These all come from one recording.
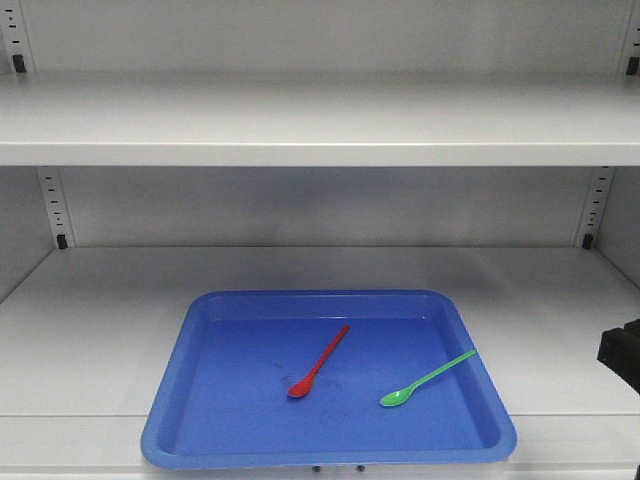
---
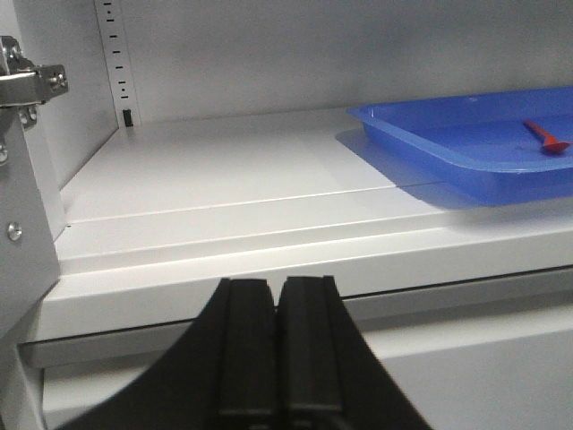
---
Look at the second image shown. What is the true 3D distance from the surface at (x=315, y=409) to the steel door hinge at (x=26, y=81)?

195 mm

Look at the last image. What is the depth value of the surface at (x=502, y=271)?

254 mm

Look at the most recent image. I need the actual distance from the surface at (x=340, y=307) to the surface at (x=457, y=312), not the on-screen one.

197 mm

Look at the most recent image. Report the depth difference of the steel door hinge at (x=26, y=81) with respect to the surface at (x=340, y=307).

99 mm

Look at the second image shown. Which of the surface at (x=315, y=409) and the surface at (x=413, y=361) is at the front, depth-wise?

The surface at (x=315, y=409)

